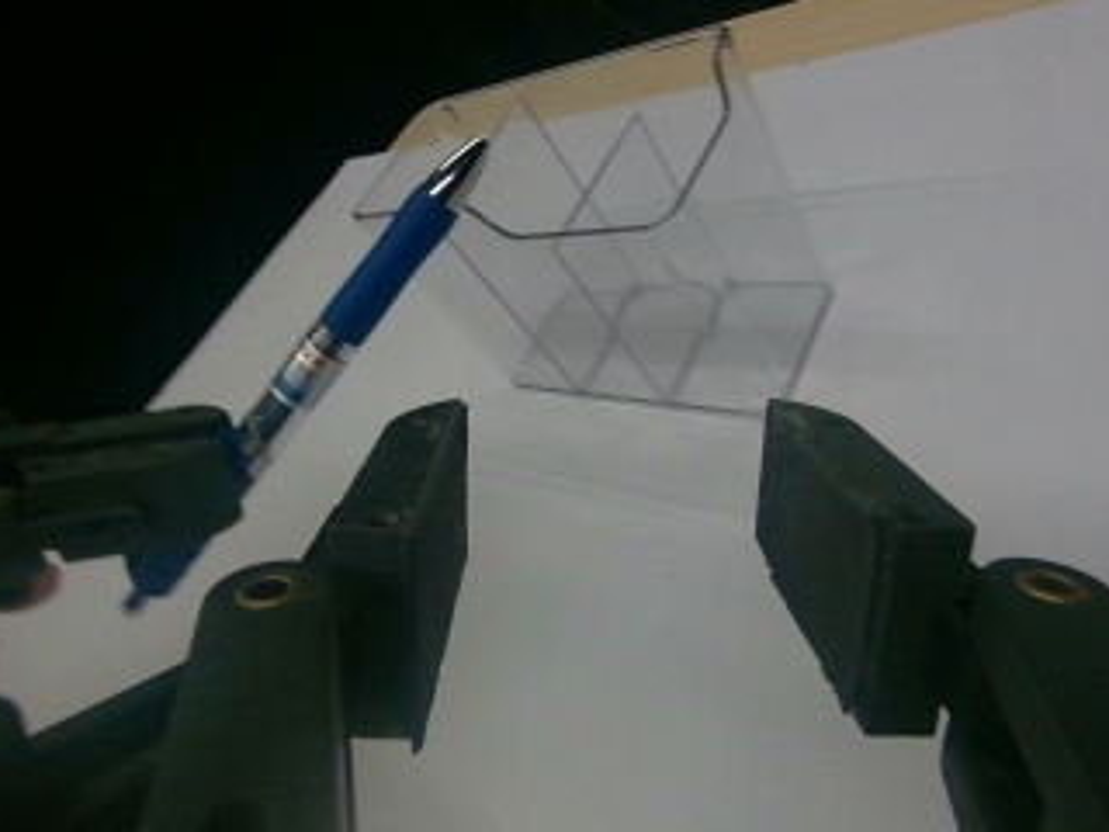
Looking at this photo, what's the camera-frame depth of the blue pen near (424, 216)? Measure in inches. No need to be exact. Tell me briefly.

I'd estimate 6 in.

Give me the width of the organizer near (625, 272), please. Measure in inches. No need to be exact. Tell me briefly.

It measures about 5 in.

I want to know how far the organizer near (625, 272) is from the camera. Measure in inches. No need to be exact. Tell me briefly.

8 in or so.

